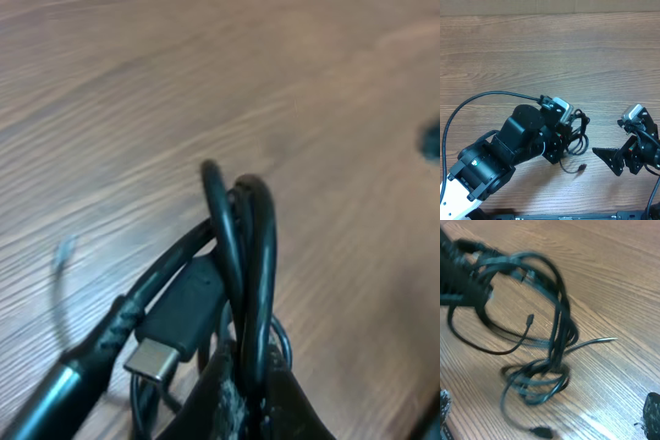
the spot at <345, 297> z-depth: 40.3 cm.
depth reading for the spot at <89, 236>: 36.6 cm.
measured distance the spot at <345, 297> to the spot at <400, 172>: 19.8 cm.
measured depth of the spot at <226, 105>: 46.6 cm.
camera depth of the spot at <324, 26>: 57.6 cm.
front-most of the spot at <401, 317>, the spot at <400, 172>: The spot at <401, 317>.
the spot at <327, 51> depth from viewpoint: 55.4 cm.
